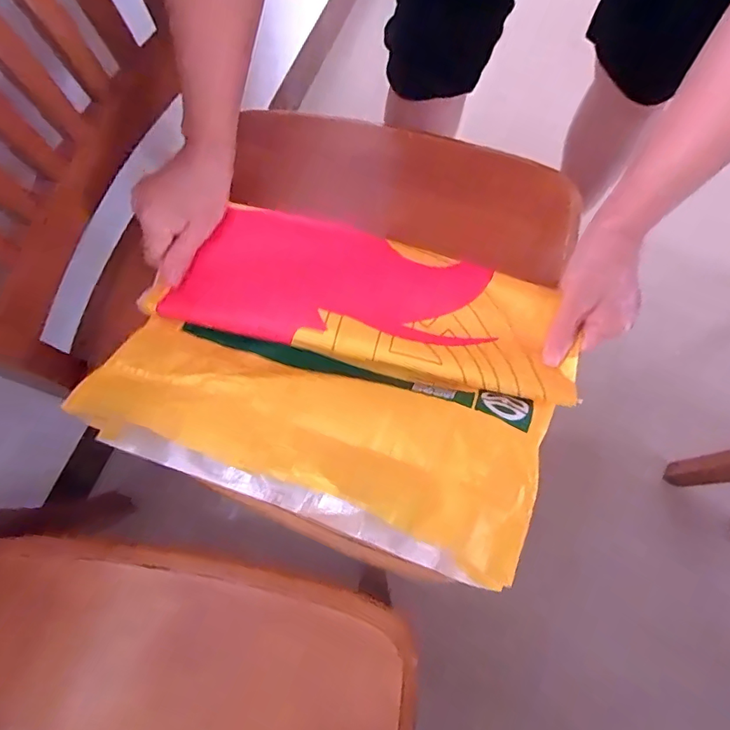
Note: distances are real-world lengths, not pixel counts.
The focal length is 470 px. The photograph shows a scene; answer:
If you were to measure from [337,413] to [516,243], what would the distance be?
267mm

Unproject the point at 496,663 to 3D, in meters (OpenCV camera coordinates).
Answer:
(0.285, 0.648, 1.015)

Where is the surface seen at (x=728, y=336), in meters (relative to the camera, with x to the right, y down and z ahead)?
(0.831, -0.065, 1.076)

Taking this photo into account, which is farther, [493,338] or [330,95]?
[330,95]

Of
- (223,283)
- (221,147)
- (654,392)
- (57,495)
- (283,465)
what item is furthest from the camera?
(654,392)

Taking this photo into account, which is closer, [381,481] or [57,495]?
[381,481]

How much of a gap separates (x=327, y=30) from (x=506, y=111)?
53.5cm

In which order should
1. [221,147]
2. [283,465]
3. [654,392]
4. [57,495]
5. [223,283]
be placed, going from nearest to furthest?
[283,465], [221,147], [223,283], [57,495], [654,392]

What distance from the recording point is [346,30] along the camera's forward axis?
1114mm

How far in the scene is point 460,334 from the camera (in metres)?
0.41

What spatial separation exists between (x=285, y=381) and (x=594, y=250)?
0.877ft

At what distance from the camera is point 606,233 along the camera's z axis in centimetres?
37.1

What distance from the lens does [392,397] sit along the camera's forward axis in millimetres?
374

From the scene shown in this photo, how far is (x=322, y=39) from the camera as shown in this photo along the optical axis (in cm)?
100.4

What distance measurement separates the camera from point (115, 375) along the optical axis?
1.209ft

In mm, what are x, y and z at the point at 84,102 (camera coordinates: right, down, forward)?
(-229, -214, 384)

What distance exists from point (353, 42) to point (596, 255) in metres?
1.05

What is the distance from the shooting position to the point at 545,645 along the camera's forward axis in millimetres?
990

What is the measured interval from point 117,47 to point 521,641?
120.0 centimetres

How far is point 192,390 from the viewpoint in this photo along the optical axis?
14.68 inches

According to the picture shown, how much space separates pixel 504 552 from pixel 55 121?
0.47 metres

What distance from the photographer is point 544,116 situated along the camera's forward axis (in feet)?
2.32

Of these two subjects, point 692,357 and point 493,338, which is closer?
point 493,338
